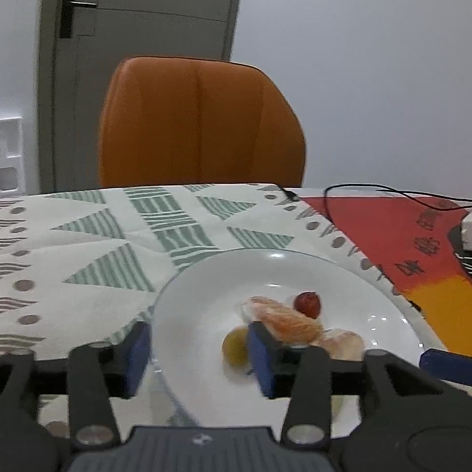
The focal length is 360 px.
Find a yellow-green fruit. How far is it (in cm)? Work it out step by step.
Location: (235, 343)
Edges: (234, 329), (235, 368)
Size in the image = √((235 - 234)² + (368 - 329)²) = 39 px
Actual size ≈ 2.8 cm
Distance = focal length × actual size / size in the image = 360 × 2.8 / 39 = 25.8 cm
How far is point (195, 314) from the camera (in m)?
0.264
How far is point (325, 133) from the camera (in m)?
1.119
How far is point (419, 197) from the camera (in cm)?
64.0
